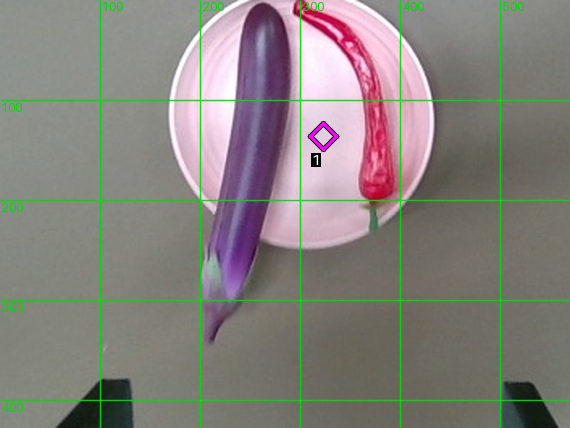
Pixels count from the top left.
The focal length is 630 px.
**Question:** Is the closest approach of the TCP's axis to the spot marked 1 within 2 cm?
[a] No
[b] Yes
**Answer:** a

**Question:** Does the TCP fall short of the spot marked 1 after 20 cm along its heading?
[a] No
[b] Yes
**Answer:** b

